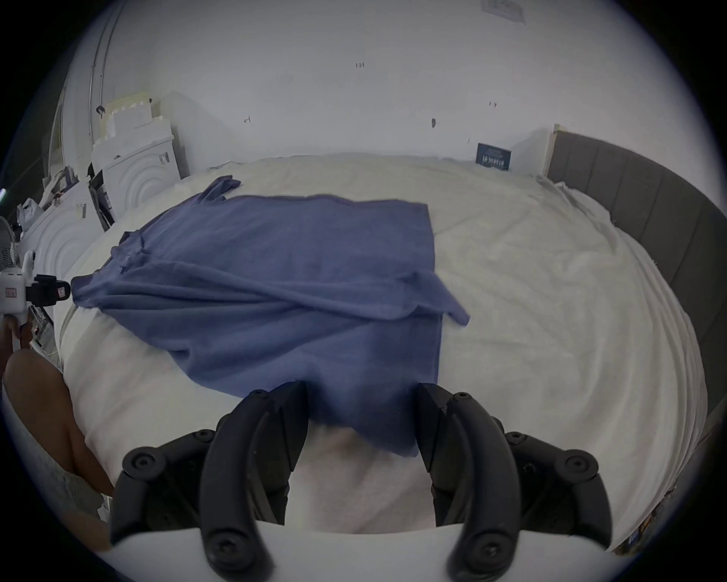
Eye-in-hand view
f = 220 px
the spot at pixel (308, 453) camera range	0.093 m
point-to-point distance the spot at pixel (522, 212)–the spot at pixel (355, 398)	0.421 m
measured distance the spot at pixel (232, 129) to the spot at pixel (390, 355)	1.433 m
closest between the spot at pixel (232, 129) and the spot at pixel (355, 398)	the spot at pixel (355, 398)
depth reading for the spot at pixel (428, 164)	0.573 m
